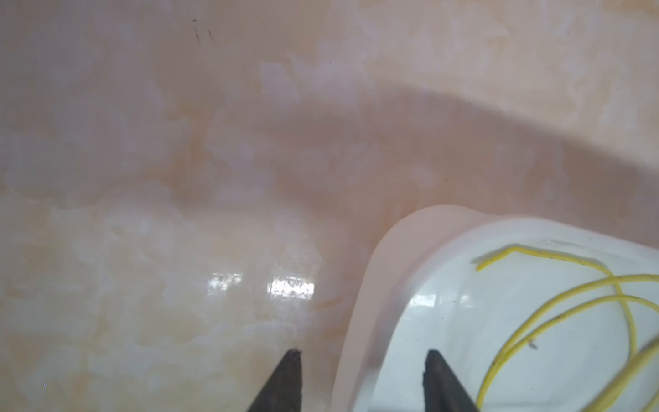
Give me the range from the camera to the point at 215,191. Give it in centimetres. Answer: ~14.9cm.
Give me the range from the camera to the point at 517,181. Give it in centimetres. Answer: ~16.1cm.
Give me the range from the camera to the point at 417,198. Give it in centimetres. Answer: ~15.9cm.
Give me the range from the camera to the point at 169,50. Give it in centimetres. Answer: ~13.4cm.
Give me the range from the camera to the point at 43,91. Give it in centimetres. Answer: ~13.4cm.
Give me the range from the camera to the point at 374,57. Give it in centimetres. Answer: ~14.0cm.
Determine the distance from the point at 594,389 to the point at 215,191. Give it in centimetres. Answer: ~27.7cm.
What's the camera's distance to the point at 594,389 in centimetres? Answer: ~20.2cm.
